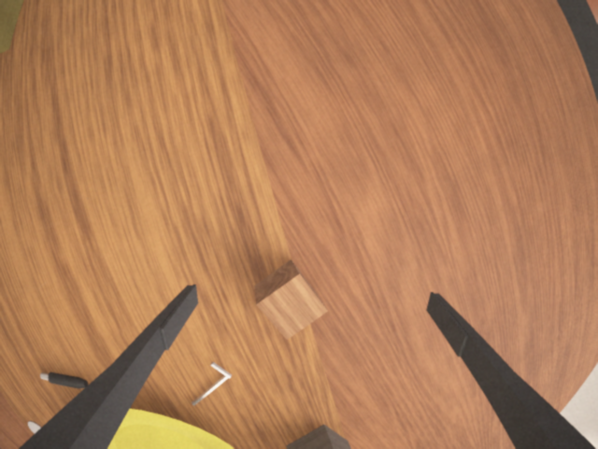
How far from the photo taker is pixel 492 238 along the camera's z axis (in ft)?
0.617

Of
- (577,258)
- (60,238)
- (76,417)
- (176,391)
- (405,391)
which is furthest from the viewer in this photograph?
(577,258)

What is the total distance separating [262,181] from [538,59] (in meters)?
0.292

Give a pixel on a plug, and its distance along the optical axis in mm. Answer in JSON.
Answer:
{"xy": [64, 380], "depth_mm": 135}

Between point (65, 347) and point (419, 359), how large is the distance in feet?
0.864

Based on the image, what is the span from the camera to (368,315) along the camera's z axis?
0.577 ft

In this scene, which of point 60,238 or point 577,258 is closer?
point 60,238

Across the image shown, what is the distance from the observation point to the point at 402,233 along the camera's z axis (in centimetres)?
17.1

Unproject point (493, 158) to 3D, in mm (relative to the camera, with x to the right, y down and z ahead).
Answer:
(148, -50, 178)

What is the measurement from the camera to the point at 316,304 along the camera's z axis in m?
0.139

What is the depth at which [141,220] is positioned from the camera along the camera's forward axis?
14.1 cm

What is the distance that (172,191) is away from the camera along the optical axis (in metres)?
0.142

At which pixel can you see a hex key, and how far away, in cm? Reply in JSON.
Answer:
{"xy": [215, 384], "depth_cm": 16.1}

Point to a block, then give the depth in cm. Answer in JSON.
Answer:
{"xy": [288, 299], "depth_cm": 13.6}

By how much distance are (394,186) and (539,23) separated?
0.907 ft

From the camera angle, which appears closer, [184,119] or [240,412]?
[184,119]

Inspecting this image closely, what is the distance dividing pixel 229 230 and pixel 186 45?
0.357 ft

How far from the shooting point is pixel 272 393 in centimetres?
17.2

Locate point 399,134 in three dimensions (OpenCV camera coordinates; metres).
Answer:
(0.061, -0.055, 0.161)

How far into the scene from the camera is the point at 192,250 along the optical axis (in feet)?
0.488
